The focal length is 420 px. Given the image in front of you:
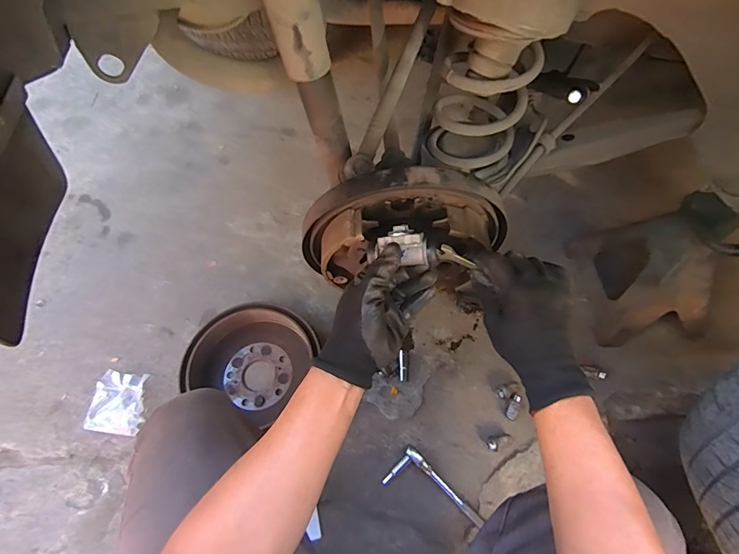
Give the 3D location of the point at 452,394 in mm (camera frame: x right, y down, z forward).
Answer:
(165, 237, 852)

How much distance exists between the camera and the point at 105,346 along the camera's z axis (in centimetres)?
90.7

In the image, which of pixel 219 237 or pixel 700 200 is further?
pixel 219 237

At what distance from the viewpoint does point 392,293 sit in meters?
0.494

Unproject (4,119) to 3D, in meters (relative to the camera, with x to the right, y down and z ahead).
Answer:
(-0.371, -0.160, 0.431)

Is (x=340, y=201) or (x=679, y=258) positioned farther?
(x=679, y=258)

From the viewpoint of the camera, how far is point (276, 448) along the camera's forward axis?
1.256 ft

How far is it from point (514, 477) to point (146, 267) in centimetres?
90.3

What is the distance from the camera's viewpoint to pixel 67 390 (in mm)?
873

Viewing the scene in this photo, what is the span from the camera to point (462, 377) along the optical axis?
2.855ft

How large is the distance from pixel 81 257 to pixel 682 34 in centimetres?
120.2

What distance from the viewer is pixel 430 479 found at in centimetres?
76.5

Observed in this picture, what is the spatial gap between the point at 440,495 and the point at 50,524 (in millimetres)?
686

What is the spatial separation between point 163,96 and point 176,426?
1125 millimetres

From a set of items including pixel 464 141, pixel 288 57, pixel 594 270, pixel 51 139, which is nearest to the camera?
pixel 288 57

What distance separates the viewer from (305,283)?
96.0cm

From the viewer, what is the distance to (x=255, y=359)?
2.894 feet

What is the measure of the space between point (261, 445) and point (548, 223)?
2.937ft

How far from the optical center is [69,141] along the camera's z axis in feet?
4.056

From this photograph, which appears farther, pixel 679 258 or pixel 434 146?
pixel 679 258

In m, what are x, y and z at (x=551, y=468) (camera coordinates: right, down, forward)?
(0.163, 0.172, 0.382)

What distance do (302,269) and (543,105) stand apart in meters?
0.593

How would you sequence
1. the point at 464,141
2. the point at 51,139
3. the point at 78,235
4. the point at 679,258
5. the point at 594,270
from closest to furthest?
the point at 464,141 → the point at 679,258 → the point at 594,270 → the point at 78,235 → the point at 51,139
